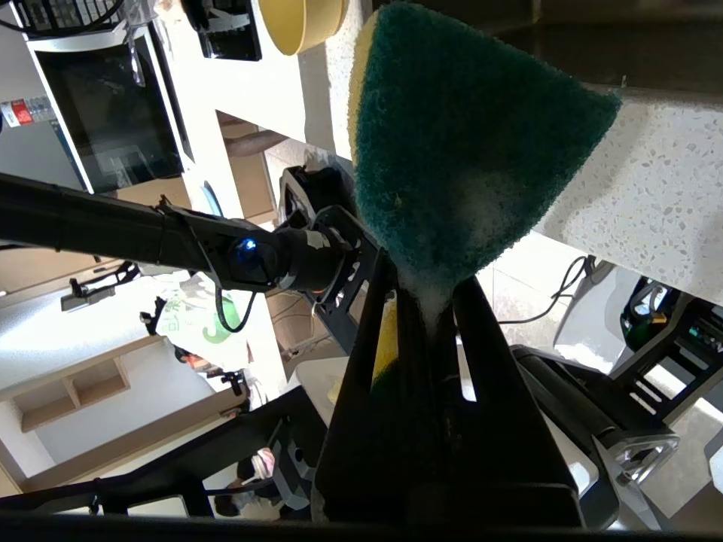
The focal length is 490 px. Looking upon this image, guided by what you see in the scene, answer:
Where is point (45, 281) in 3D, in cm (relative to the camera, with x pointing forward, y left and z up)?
(319.2, 205.8, -7.1)

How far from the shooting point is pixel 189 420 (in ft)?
12.270

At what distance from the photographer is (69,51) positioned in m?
1.152

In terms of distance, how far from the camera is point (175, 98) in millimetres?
1339

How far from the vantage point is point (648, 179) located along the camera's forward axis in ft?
0.854

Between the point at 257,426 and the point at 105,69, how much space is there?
3.936 feet

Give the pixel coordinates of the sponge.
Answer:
[462,144]

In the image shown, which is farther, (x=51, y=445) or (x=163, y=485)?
(x=51, y=445)

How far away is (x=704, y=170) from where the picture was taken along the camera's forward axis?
0.765 feet

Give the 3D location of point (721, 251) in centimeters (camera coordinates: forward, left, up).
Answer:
(23.9, -18.3, 1.0)

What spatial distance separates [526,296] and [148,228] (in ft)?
4.633

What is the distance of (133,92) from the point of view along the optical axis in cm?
127.4

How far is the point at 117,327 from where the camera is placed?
3.225 m

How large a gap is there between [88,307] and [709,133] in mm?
3484

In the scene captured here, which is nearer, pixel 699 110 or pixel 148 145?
pixel 699 110

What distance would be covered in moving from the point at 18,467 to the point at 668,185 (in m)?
4.168

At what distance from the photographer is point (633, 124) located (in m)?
0.257

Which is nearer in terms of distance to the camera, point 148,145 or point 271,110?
point 271,110
